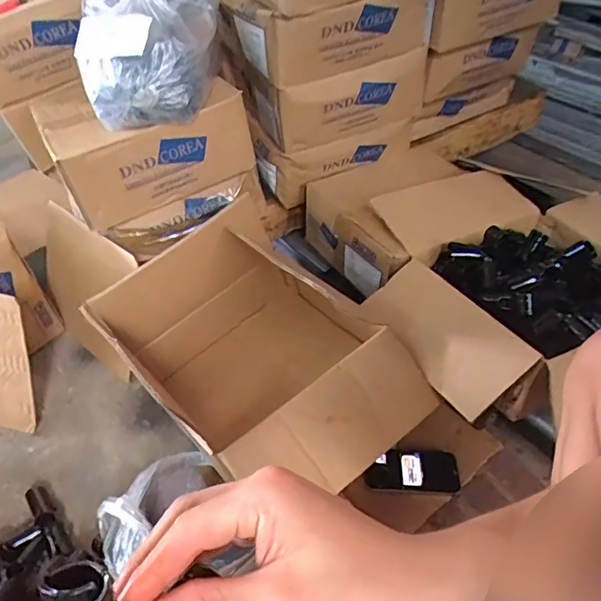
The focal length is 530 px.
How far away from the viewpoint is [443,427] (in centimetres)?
88.6

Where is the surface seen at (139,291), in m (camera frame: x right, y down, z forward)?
(-0.300, -0.017, 0.989)

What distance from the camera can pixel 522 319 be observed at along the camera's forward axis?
782mm

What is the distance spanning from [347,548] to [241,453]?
0.457 meters

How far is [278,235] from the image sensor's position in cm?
118.6

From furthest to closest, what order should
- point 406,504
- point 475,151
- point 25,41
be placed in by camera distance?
1. point 475,151
2. point 25,41
3. point 406,504

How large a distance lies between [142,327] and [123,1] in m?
0.572

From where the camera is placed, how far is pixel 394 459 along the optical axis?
84.4 cm

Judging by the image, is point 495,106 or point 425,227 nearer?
point 425,227

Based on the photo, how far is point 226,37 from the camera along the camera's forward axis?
3.507 ft

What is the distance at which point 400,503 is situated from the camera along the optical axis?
2.645 feet

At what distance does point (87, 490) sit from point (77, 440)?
10.4cm

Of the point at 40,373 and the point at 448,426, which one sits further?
the point at 40,373

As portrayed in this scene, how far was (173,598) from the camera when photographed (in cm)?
23.5

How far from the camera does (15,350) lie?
888 millimetres

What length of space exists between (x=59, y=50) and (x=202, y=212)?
41.9 cm

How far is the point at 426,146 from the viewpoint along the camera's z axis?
1.194 meters

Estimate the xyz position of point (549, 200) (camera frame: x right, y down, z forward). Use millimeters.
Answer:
(595, -240, 1266)

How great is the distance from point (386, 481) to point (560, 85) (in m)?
1.530

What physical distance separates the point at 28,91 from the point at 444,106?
84.5 cm

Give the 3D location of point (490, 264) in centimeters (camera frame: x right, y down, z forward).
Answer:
(31.0, -5.9, 86.2)

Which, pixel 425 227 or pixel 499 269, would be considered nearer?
pixel 499 269

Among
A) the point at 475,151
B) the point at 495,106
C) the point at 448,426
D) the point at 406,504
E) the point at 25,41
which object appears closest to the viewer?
the point at 406,504
